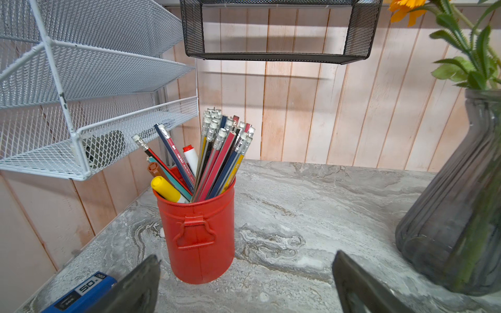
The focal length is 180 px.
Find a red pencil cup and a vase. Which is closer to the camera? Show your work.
Red pencil cup: at (199, 225), depth: about 17.8 cm
Vase: at (447, 234), depth: about 21.0 cm
Depths: 17.8 < 21.0
Answer: red pencil cup
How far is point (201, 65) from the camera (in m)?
0.455
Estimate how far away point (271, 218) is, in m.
0.316
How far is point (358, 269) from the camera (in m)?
0.075
